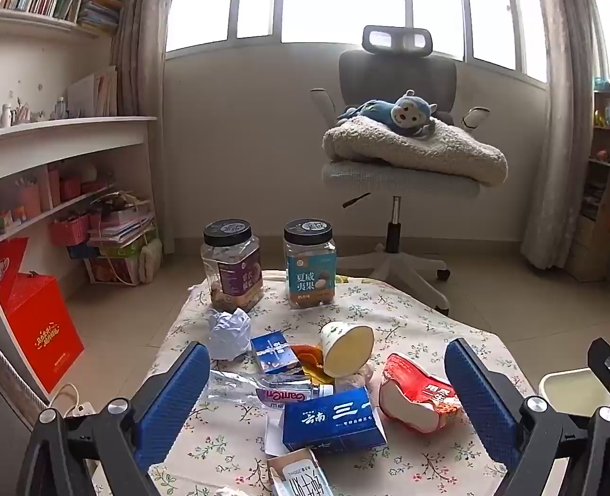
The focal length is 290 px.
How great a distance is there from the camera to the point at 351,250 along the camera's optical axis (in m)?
1.491

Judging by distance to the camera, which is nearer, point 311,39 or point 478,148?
point 478,148

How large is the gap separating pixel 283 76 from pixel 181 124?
1.781ft

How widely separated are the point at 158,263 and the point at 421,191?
1191mm

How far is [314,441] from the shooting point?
0.857 ft

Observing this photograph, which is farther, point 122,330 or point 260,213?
point 260,213

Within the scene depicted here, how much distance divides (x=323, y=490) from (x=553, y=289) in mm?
1489

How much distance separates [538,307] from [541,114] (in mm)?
1129

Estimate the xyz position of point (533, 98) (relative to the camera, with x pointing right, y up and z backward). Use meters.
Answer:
(1.278, 0.888, -1.122)

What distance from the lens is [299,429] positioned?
0.910ft

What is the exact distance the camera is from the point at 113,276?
118.0 centimetres

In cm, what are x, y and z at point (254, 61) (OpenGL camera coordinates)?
(-25.6, 88.4, -117.5)

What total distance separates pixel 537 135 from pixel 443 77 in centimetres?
79.0

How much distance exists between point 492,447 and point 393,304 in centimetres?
53.8

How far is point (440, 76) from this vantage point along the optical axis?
983mm

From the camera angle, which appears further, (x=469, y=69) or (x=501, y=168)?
(x=469, y=69)

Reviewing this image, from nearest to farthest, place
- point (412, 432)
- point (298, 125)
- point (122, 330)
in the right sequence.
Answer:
point (412, 432) → point (122, 330) → point (298, 125)

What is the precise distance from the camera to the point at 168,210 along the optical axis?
1363 millimetres

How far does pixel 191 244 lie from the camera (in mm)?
1482

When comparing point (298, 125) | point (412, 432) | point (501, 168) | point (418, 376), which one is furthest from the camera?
point (298, 125)

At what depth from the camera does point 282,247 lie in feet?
4.907

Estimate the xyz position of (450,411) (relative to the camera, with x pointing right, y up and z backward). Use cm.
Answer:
(16.3, -18.7, -26.5)

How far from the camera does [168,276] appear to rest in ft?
4.193
